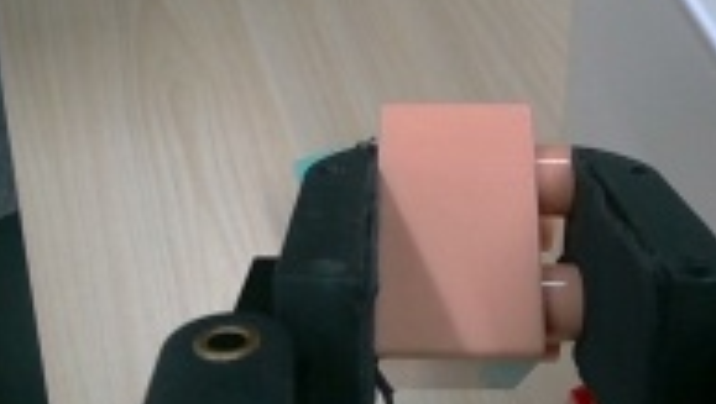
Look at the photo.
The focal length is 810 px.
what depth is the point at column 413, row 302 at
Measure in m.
0.093 meters
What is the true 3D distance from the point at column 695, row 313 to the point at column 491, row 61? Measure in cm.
25.3 centimeters
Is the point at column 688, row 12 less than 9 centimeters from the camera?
no
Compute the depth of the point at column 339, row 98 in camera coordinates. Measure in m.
0.318 meters
